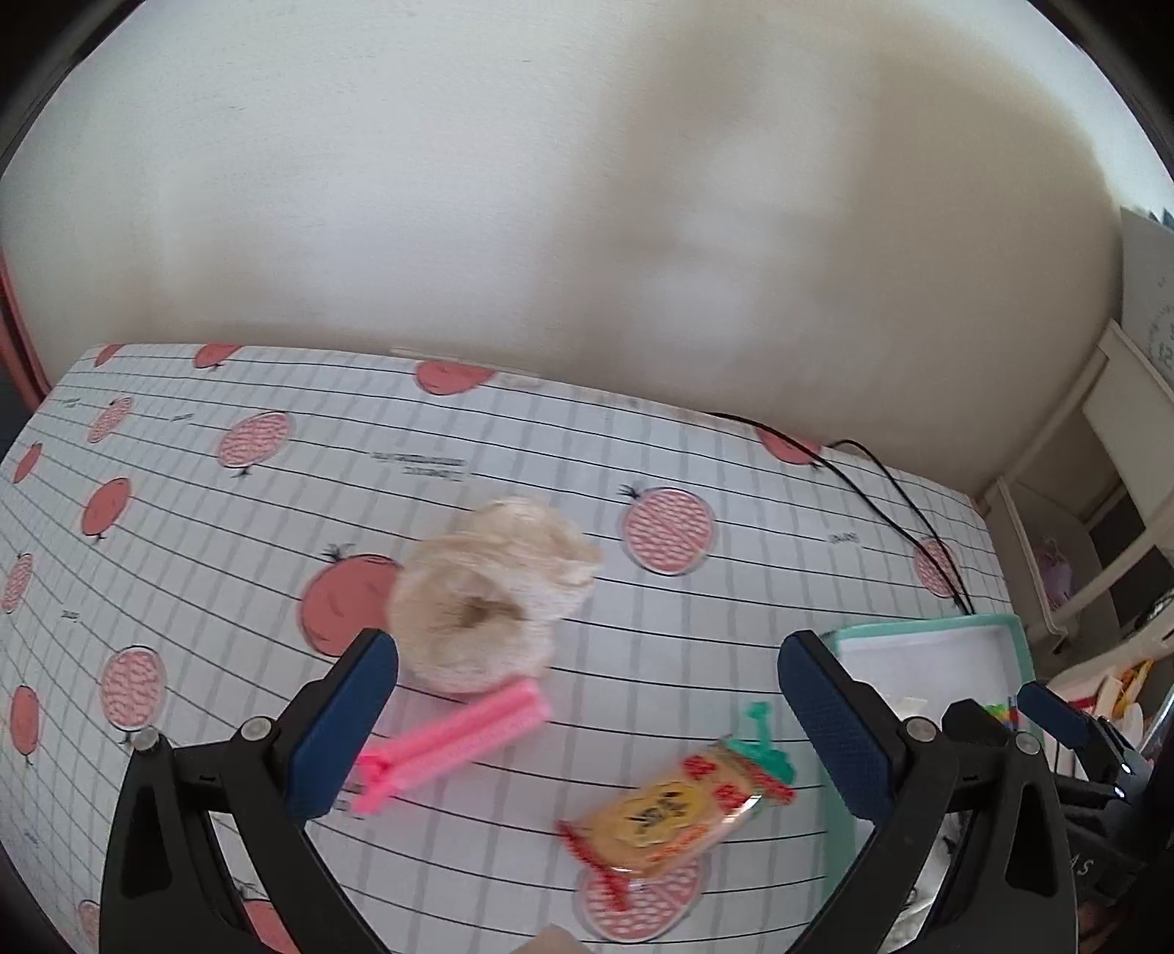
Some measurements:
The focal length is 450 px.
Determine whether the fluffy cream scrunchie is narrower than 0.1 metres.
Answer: Yep
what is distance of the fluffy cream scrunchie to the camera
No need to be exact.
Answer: 0.21 metres
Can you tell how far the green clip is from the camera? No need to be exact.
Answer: 0.19 metres
